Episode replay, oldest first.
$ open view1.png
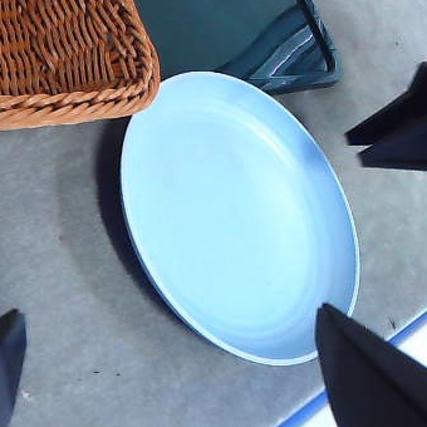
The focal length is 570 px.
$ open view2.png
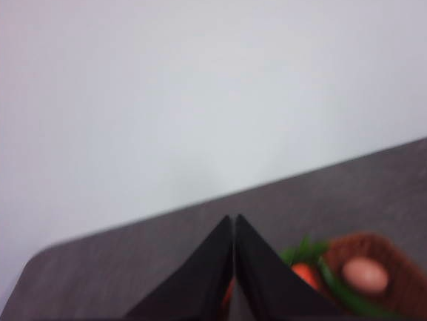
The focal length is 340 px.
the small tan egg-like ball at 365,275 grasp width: 5.8cm
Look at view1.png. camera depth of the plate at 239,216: 39.8cm
